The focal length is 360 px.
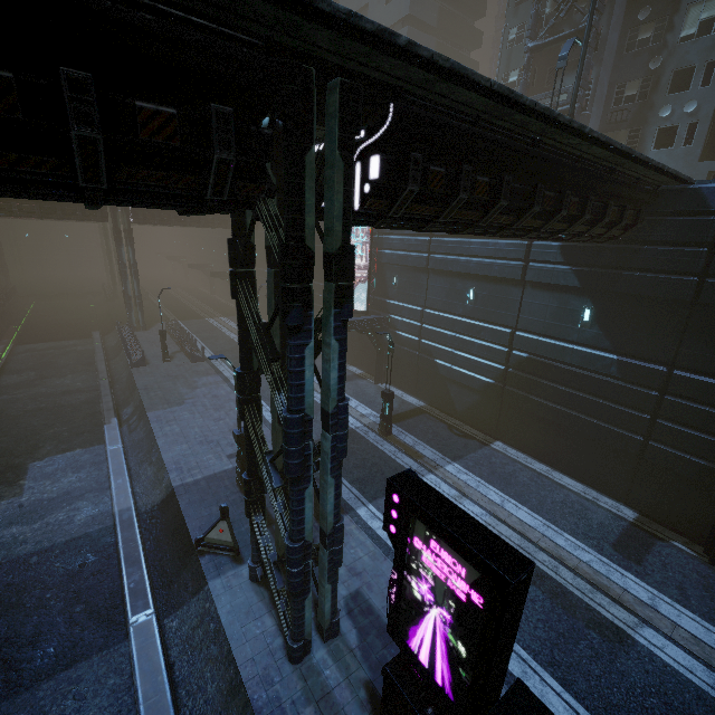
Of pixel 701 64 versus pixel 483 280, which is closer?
pixel 483 280

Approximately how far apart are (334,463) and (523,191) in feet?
24.0

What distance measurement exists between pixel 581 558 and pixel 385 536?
6.58 metres

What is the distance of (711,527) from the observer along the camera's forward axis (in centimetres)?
1254

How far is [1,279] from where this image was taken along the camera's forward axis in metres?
53.6

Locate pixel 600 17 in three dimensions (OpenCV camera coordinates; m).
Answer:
(15.26, -21.37, 22.45)

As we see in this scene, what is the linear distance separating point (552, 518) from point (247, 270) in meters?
14.0

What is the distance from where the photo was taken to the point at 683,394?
12.4 meters

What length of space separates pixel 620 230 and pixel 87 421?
27.5 m

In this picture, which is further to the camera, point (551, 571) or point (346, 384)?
point (346, 384)

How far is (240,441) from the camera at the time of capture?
543 inches

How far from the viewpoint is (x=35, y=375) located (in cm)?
2681

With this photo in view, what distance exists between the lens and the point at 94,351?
100.0 feet

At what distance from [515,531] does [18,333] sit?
4695cm

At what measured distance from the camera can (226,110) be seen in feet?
13.5

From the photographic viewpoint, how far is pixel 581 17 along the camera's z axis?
23.6m

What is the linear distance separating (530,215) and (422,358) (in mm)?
14230

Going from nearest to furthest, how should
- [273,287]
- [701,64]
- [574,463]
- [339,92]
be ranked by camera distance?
[339,92] < [273,287] < [574,463] < [701,64]

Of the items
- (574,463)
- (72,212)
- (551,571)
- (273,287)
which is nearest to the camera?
(273,287)

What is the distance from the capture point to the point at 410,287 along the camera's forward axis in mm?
22547

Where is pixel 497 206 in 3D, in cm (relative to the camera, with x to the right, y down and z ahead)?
(297, -321, 758)

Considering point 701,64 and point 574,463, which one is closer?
point 574,463

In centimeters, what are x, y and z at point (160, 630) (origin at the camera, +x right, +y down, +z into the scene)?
(-554, 768, 1005)
